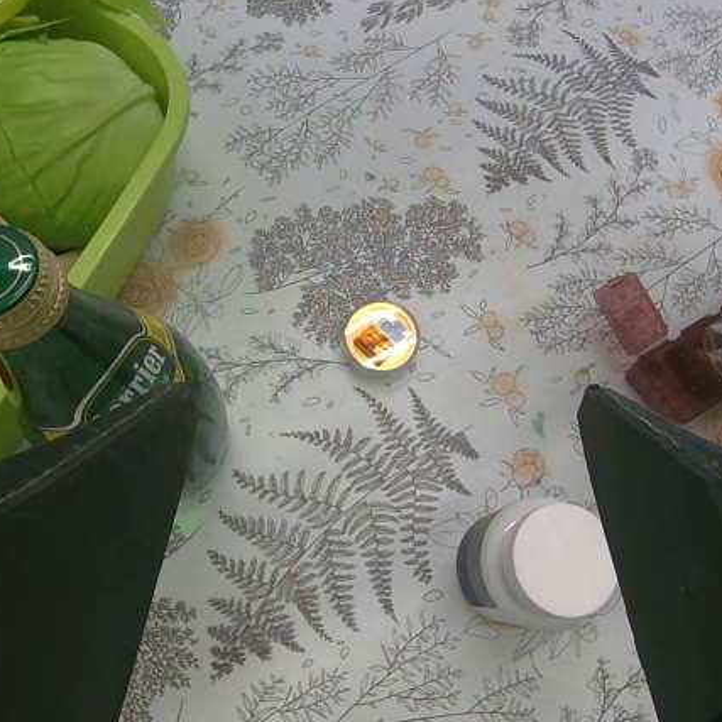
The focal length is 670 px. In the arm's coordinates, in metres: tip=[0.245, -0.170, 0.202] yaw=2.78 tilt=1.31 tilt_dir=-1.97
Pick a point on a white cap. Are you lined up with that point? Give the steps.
White cap: pixel (563, 568)
Spot straight below the gripper: (350, 520)
Error right in the image ≈ 0.071 m
Error up in the image ≈ -0.028 m
Image right, in the arm's axes = (cos(yaw), sin(yaw)) = (cos(2.78), sin(2.78)) = (-0.935, 0.354)
Image up, in the arm's axes = (-sin(yaw), cos(yaw)) = (-0.354, -0.935)
Move = error right · image right + error up · image up = 0.071 · (-0.935, 0.354) + (-0.028) · (-0.354, -0.935) = (-0.056, 0.051) m
New position = tip + move = (0.245, -0.170) + (-0.056, 0.051) = (0.189, -0.119) m
Distance to move = √((-0.056)² + 0.051²) = 0.076 m
Lined up (within 0.02 m)? 0.076 ≥ 0.02, so no
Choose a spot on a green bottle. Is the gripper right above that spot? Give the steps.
Green bottle: pixel (78, 354)
Spot straight below the gripper: (350, 520)
Error right in the image ≈ -0.084 m
Error up in the image ≈ 0.024 m
Image right, in the arm's axes = (cos(yaw), sin(yaw)) = (cos(2.78), sin(2.78)) = (-0.935, 0.354)
Image up, in the arm's axes = (-sin(yaw), cos(yaw)) = (-0.354, -0.935)
Move = error right · image right + error up · image up = -0.084 · (-0.935, 0.354) + 0.024 · (-0.354, -0.935) = (0.070, -0.052) m
New position = tip + move = (0.245, -0.170) + (0.070, -0.052) = (0.315, -0.222) m
Distance to move = √(0.070² + (-0.052)²) = 0.087 m
Lined up (within 0.02 m)? 0.087 ≥ 0.02, so no
